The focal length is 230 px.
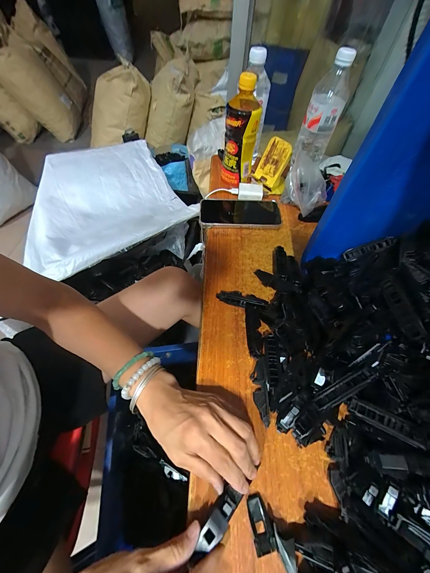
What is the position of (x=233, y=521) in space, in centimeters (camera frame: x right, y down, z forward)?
(1.8, 23.4, 22.7)

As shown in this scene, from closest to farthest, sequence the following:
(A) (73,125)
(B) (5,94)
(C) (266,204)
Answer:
1. (C) (266,204)
2. (B) (5,94)
3. (A) (73,125)

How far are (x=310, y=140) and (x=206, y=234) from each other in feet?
1.105

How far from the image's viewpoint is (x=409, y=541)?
0.203 meters

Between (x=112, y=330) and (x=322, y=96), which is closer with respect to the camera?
(x=112, y=330)

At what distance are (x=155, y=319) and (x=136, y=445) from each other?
1.214 ft

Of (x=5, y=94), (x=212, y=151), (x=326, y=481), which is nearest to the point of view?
(x=326, y=481)

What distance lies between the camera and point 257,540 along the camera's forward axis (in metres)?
0.218

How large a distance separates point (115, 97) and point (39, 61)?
3.598 ft

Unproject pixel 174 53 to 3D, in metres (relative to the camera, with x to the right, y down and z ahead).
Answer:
(-0.296, -1.714, 1.678)

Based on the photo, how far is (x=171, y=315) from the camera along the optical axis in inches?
17.21

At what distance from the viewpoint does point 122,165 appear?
33.16 inches

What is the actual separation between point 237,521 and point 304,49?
1892 millimetres

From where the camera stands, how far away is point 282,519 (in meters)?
0.230

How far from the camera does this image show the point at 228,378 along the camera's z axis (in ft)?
0.996

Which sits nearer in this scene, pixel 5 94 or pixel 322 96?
pixel 322 96

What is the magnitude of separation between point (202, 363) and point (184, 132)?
1349 millimetres

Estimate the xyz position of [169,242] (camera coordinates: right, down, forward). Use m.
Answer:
(-0.169, -0.163, 0.839)

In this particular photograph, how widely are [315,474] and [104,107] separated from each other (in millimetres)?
1617

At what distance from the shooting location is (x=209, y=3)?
1176 mm

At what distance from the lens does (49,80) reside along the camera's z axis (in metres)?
1.675

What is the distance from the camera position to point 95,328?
11.62 inches

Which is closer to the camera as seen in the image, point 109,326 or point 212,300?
point 109,326
